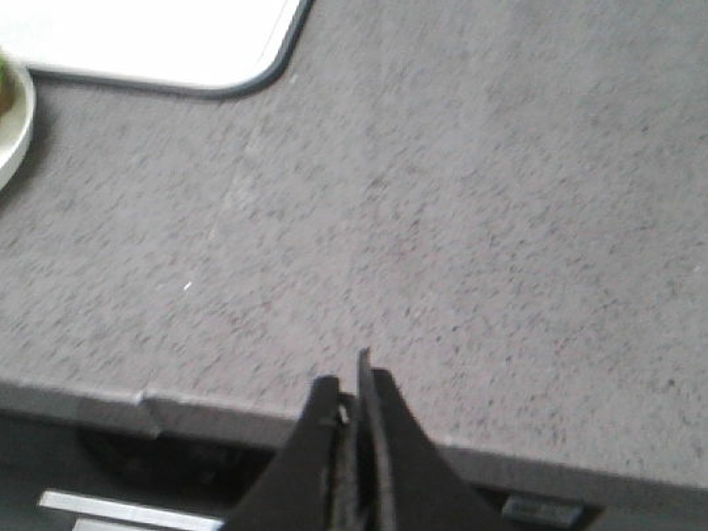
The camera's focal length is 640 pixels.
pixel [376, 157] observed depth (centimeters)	38.1
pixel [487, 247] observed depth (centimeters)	34.0
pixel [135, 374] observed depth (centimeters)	29.5
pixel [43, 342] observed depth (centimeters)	30.4
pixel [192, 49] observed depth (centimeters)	43.3
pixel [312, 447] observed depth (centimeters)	8.8
